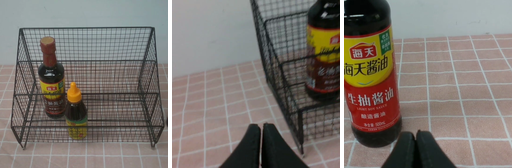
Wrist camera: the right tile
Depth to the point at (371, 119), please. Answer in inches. Approx. 11.2 in.
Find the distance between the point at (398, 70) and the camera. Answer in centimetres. Approx. 48.0 cm.
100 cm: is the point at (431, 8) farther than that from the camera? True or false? False.
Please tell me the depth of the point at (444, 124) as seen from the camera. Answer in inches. Approx. 14.2 in.
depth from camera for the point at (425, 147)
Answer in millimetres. Approx. 98 mm.
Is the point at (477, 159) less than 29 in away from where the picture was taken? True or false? True.
